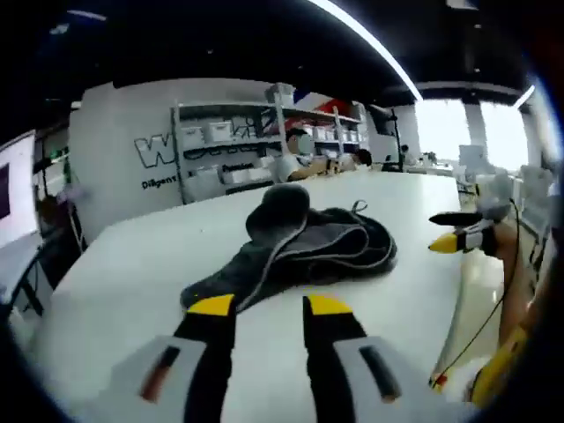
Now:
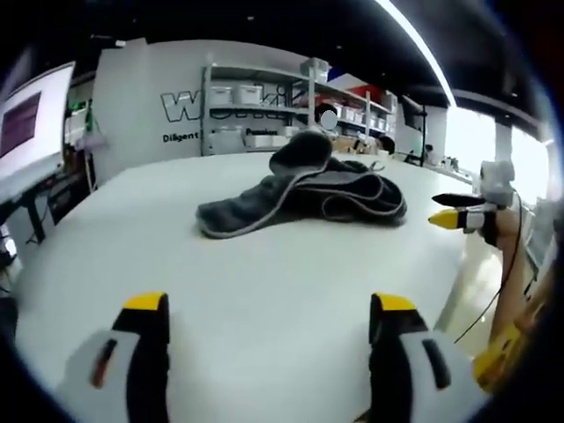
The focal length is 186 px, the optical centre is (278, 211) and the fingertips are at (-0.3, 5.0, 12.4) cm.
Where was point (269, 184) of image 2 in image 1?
[248, 258]
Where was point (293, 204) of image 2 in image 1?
[277, 274]
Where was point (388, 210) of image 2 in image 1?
[377, 260]
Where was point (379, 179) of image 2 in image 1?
[364, 231]
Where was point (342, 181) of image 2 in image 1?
[325, 244]
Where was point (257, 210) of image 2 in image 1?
[241, 290]
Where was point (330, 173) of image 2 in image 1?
[310, 230]
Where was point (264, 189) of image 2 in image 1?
[244, 267]
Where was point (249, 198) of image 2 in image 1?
[232, 278]
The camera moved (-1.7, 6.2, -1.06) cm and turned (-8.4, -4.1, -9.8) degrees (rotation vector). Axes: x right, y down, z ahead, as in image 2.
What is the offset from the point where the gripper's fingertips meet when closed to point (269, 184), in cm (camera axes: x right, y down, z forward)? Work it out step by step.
Same point in image 1: (248, 258)
Lens distortion: small
Without the rotation = (248, 258) rotated by (8.4, 4.1, 9.8) degrees = (257, 225)
Disparity in y = 225 − 184 = 41 px
Pixels from centre = 225 − 211 = 14 px
Depth = (focal length × move down − pixels from centre × move ahead) / disparity = (186 × 6.2 − 14 × (-1.06)) / 41 = (1153.2 − (-14.84)) / 41 = 1168.04 / 41 = 28.5 cm
Right of the camera = (x − centre x) × depth / focal length = (269 − 278) × 28.5 / 186 = -1.4 cm
Down from the camera = (y − centre y) × depth / focal length = (184 − 211) × 28.5 / 186 = -4.1 cm
Offset = (right, down, depth) − fingertips = (-1.4, -4.1, 28.5) − (-0.3, 5.0, 12.4) = (-1.1, -9.1, 16.1) cm
Between the fingers? no
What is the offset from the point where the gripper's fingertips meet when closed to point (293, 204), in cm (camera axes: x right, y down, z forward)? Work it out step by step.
Same point in image 1: (277, 274)
Lens distortion: small
Without the rotation = (277, 274) rotated by (8.4, 4.1, 9.8) degrees = (282, 245)
Disparity in y = 245 − 204 = 41 px
Pixels from centre = 245 − 211 = 34 px
Depth = (focal length × move down − pixels from centre × move ahead) / disparity = (186 × 6.2 − 34 × (-1.06)) / 41 = (1153.2 − (-36.04)) / 41 = 1189.24 / 41 = 29.0 cm
Right of the camera = (x − centre x) × depth / focal length = (293 − 278) × 29.0 / 186 = 2.3 cm
Down from the camera = (y − centre y) × depth / focal length = (204 − 211) × 29.0 / 186 = -1.1 cm
Offset = (right, down, depth) − fingertips = (2.3, -1.1, 29.0) − (-0.3, 5.0, 12.4) = (2.6, -6.1, 16.6) cm
Between the fingers? no
